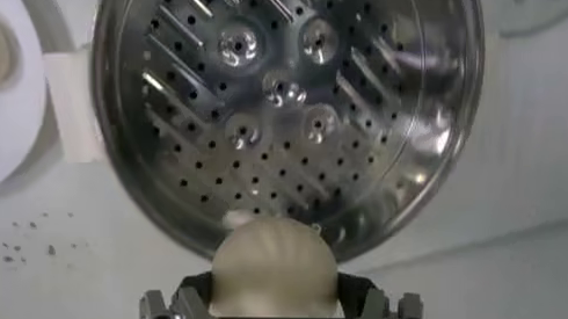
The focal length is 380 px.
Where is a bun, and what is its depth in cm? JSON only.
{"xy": [274, 267], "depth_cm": 21.6}
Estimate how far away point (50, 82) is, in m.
0.267
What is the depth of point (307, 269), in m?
0.217
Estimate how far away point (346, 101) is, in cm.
35.4
